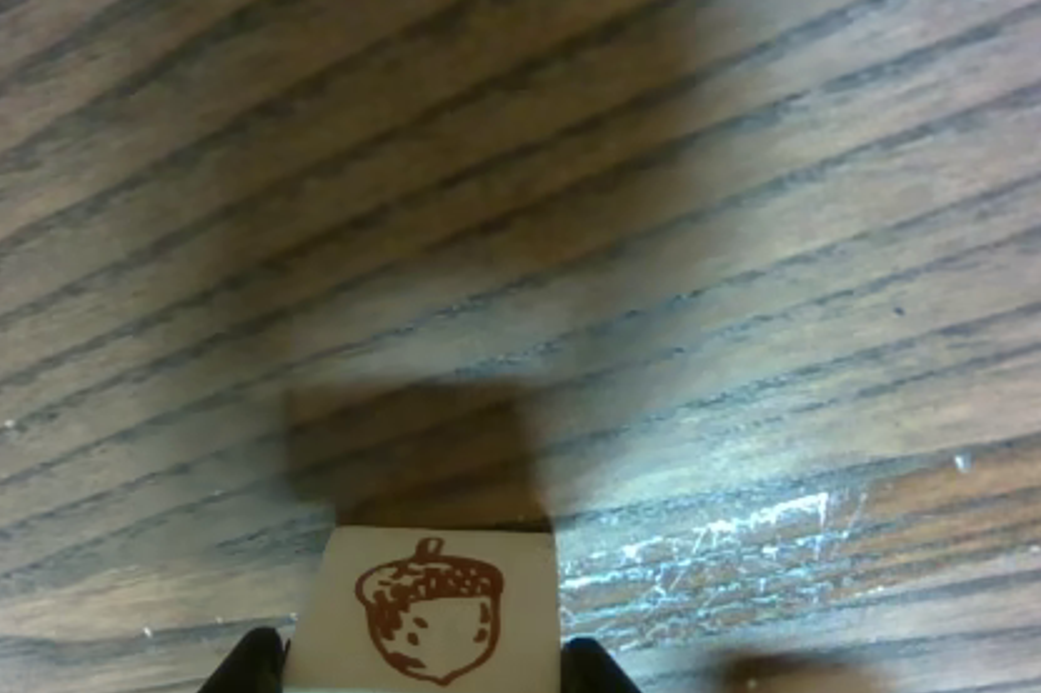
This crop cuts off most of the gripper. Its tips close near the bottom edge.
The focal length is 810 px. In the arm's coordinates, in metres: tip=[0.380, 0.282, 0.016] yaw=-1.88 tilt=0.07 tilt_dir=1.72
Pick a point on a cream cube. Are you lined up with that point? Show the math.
Cream cube: pixel (424, 654)
Where the gripper would land: (446, 676)
Error right in the image ≈ -0.003 m
Error up in the image ≈ 0.005 m
Image right, in the arm's axes = (cos(yaw), sin(yaw)) = (cos(-1.88), sin(-1.88)) = (-0.304, -0.953)
Image up, in the arm's axes = (-sin(yaw), cos(yaw)) = (0.953, -0.304)
Move = error right · image right + error up · image up = -0.003 · (-0.304, -0.953) + 0.005 · (0.953, -0.304) = (0.006, 0.001) m
Goal = tip + move = (0.380, 0.282) + (0.006, 0.001) = (0.386, 0.283) m
Distance to move = √(0.006² + 0.001²) = 0.006 m
Lined up (within 0.02 m)? 0.006 < 0.02, so yes
